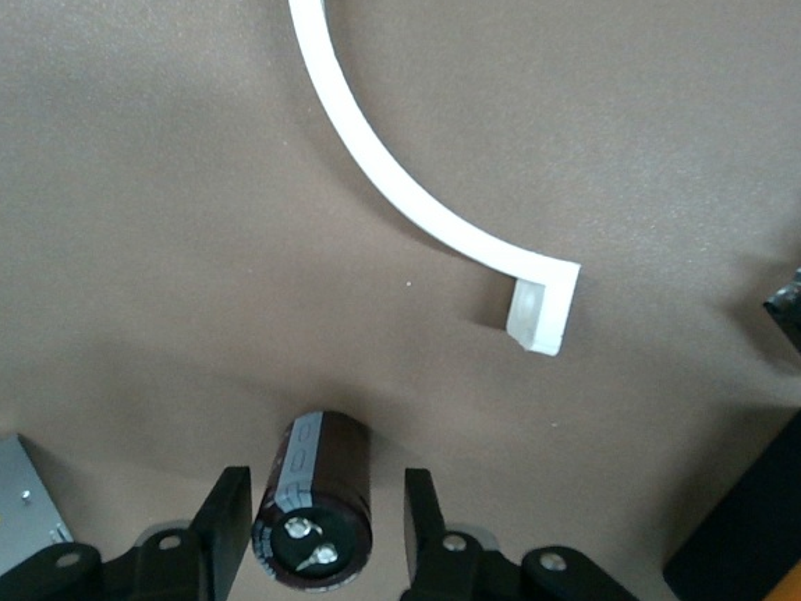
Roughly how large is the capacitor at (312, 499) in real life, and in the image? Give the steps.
Real size: about 5.0 cm
Endpoints: (312, 413), (312, 591)
Size in the image = 591 - 413 = 178 px
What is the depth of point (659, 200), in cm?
15.3
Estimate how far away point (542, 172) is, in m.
0.151
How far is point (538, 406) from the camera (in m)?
0.169
